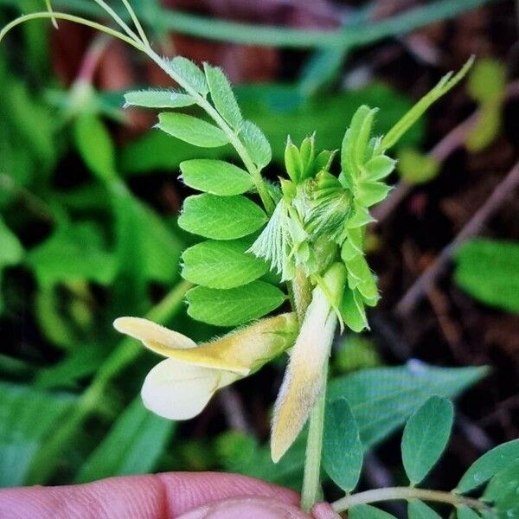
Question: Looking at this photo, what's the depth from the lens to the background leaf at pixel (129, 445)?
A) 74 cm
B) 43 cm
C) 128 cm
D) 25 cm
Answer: D)

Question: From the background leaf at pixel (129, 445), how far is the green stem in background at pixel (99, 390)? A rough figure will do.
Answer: 2 cm

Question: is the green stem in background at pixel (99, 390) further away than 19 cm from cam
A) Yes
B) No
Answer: A)

